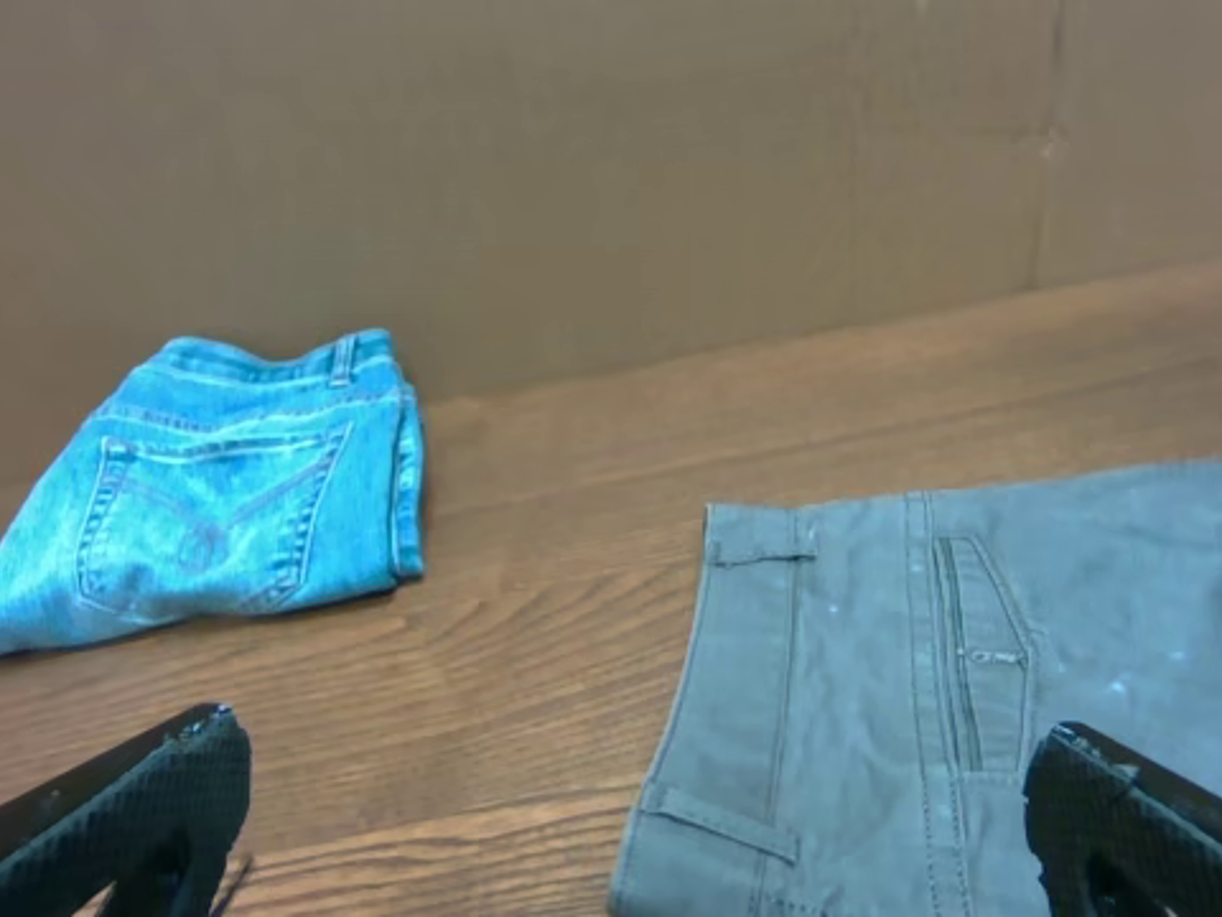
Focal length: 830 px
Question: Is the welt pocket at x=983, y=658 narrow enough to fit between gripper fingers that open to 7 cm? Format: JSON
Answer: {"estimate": true}

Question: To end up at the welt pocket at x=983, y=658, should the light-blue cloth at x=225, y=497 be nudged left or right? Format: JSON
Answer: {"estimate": "right"}

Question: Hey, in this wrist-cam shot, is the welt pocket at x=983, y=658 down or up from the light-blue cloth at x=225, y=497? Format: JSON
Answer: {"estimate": "down"}

